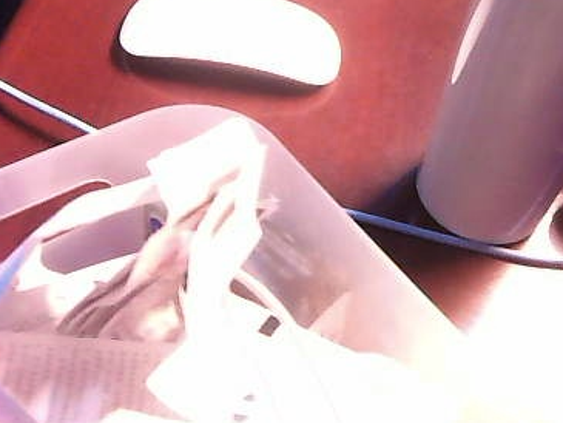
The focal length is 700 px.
Along the camera's viewing axis, the spot at (511, 380) is 277 mm out.
Looking through the camera, the spot at (287, 212) is about 231 mm away.
The distance between the camera and the spot at (321, 400) comes out to 192 mm.
Depth-wise, the spot at (255, 31) exceeds the spot at (548, 320) by 89 mm.
